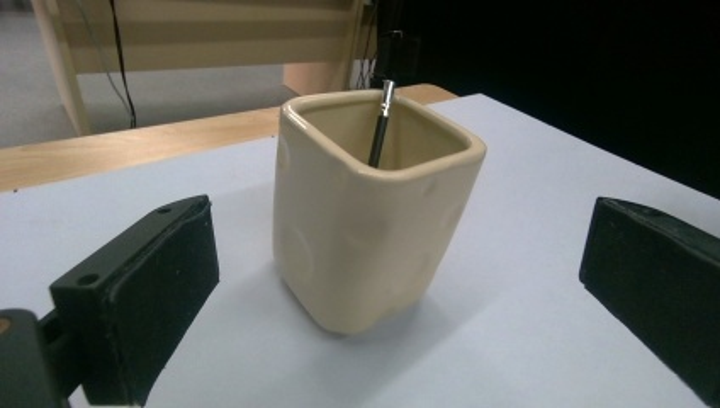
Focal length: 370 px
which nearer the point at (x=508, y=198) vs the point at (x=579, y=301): the point at (x=579, y=301)
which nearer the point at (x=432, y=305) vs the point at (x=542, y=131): the point at (x=432, y=305)
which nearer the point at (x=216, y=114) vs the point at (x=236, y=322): the point at (x=236, y=322)
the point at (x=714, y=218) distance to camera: 15.6in
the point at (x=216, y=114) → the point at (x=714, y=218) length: 73.9in
